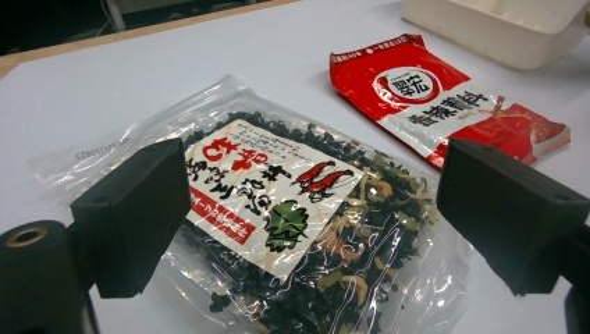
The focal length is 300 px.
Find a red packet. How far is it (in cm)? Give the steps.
Pixel: (445, 105)
Opposite edges: (347, 52), (530, 164)
Size in pixels = √((530 - 347)² + (164 - 52)²) = 215 px
True size ≈ 21.1 cm
Depth = focal length · true size / size in pixels = 300 · 21.1 / 215 = 29.4 cm
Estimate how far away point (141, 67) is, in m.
0.344
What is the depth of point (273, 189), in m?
0.198
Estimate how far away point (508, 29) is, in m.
0.357
